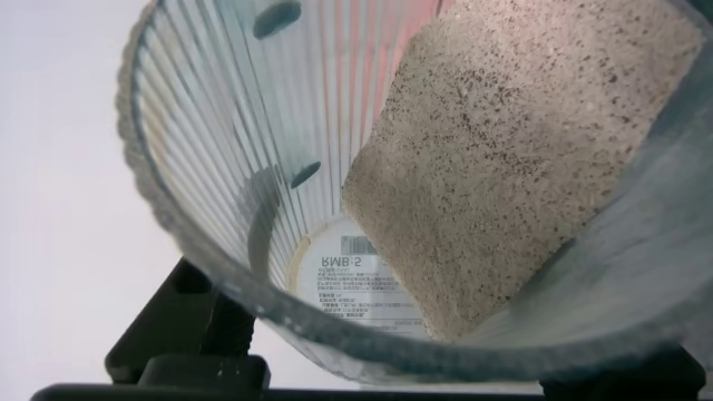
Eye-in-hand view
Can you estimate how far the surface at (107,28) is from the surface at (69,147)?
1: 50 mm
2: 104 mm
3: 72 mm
2
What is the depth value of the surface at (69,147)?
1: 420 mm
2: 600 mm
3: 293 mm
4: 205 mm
3
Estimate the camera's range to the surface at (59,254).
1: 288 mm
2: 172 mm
1
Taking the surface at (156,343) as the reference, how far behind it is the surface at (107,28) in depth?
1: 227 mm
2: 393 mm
1
